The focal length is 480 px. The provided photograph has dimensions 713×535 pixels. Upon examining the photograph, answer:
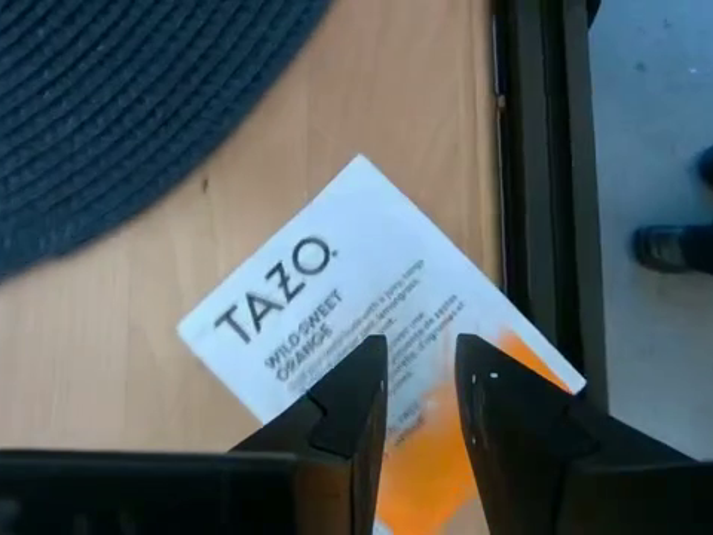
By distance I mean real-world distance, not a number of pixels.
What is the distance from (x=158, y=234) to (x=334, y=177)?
5.0cm

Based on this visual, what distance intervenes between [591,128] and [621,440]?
9.9cm

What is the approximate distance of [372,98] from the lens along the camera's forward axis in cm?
13.4

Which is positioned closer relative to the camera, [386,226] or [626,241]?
[386,226]

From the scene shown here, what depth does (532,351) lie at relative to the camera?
4.89 inches

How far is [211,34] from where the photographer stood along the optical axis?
0.438 ft

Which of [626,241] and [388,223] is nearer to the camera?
[388,223]

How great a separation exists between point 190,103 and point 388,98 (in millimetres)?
54

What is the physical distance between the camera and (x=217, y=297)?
12.8cm

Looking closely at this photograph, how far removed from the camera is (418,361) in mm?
125

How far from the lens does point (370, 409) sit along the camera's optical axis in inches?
2.73

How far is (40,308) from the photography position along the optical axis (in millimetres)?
128

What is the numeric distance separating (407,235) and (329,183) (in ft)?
0.085

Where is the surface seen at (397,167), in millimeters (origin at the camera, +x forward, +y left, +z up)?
(133, -11, 28)

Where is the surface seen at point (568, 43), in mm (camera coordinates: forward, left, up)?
(135, -60, 63)

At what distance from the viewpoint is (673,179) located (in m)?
0.941

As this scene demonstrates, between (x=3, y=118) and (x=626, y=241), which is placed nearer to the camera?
(x=3, y=118)
